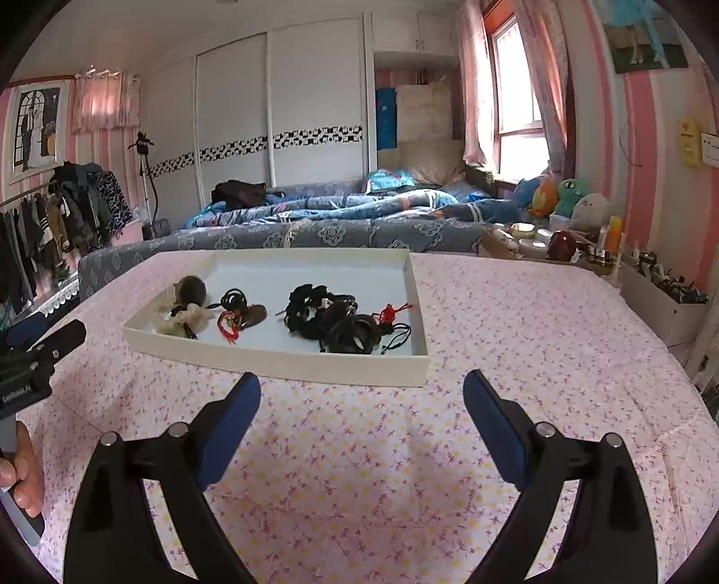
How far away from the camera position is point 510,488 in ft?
0.410

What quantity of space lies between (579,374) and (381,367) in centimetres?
20.3

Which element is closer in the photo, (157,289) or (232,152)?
(157,289)

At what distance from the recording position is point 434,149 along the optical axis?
2248 mm

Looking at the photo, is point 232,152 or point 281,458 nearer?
point 281,458

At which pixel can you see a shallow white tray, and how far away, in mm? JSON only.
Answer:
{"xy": [314, 359], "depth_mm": 206}

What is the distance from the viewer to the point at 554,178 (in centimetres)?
101.4

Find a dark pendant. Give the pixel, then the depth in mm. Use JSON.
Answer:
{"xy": [255, 314], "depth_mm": 296}

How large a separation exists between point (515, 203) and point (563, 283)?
749 mm

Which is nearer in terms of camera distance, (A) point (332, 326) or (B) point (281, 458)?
(B) point (281, 458)

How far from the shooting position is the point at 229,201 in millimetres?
2077

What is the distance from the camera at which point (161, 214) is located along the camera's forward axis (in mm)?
2765

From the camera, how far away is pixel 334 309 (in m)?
0.241

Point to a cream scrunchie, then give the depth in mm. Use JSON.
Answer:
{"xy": [180, 321], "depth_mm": 245}

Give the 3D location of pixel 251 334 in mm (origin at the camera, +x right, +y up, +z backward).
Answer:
(-116, -42, -278)

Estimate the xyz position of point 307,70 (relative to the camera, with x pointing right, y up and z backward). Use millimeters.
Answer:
(-528, 2215, -2015)

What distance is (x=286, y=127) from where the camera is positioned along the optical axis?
2.319 meters

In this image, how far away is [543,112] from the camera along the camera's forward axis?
0.876m

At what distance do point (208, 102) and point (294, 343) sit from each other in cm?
331.5

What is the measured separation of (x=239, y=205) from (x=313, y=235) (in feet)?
5.372
